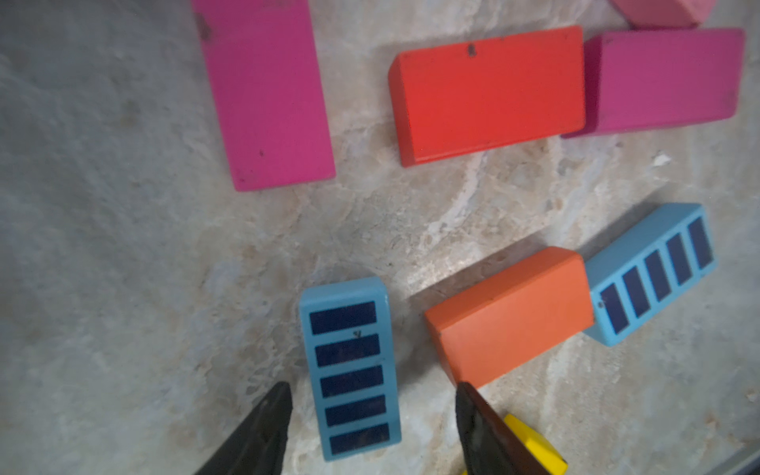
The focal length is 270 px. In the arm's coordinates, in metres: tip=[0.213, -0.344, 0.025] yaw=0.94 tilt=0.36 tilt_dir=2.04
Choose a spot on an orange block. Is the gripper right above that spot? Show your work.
Orange block: pixel (510, 317)
Spot straight below the gripper: (374, 392)
Error right in the image ~ 0.050 m
Error up in the image ~ 0.024 m
Image right, in the arm's axes = (cos(yaw), sin(yaw)) = (cos(0.94), sin(0.94)) = (0.590, 0.808)
Image up, in the arm's axes = (-sin(yaw), cos(yaw)) = (-0.808, 0.590)
Move = error right * image right + error up * image up = 0.050 * (0.590, 0.808) + 0.024 * (-0.808, 0.590) = (0.010, 0.055) m
Target = tip + move = (0.213, -0.344) + (0.010, 0.055) = (0.223, -0.289) m
Distance to move = sqrt(0.010**2 + 0.055**2) = 0.056 m
Lined up (within 0.02 m)? 0.056 >= 0.02, so no
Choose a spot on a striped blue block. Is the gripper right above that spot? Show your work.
Striped blue block: pixel (349, 366)
Spot straight below the gripper: (374, 392)
Error right in the image ~ -0.009 m
Error up in the image ~ 0.012 m
Image right, in the arm's axes = (cos(yaw), sin(yaw)) = (cos(0.94), sin(0.94)) = (0.590, 0.808)
Image up, in the arm's axes = (-sin(yaw), cos(yaw)) = (-0.808, 0.590)
Move = error right * image right + error up * image up = -0.009 * (0.590, 0.808) + 0.012 * (-0.808, 0.590) = (-0.015, 0.000) m
Target = tip + move = (0.213, -0.344) + (-0.015, 0.000) = (0.198, -0.344) m
Distance to move = sqrt((-0.015)**2 + 0.000**2) = 0.015 m
Lined up (within 0.02 m)? 0.015 < 0.02, so yes
